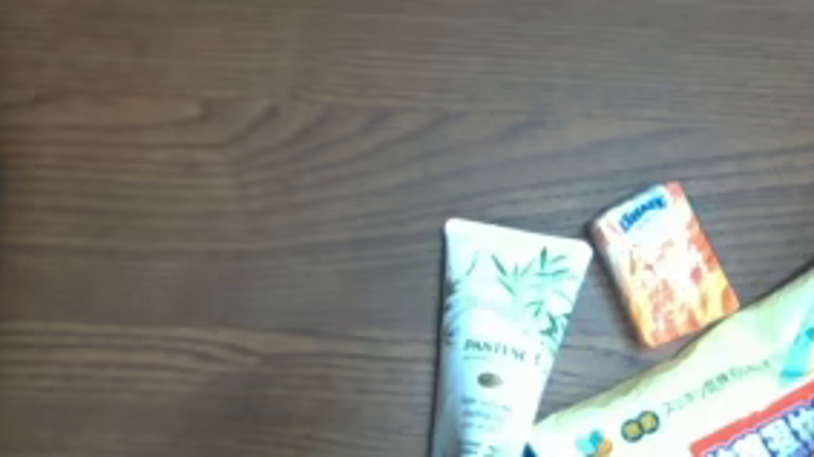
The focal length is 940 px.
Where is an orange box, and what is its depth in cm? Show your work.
Position in the image: (651, 239)
Edges: (630, 202), (695, 333)
Span in the image = √((695 - 630)² + (333 - 202)²) = 146 px
True span ≈ 7.6 cm
Depth = focal length · true span / span in the image = 940 · 7.6 / 146 = 48.9 cm
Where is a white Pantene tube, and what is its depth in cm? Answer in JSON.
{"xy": [510, 268], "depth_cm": 48.1}
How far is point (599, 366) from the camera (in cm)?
49.8
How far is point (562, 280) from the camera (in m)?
0.485
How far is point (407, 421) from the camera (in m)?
0.484
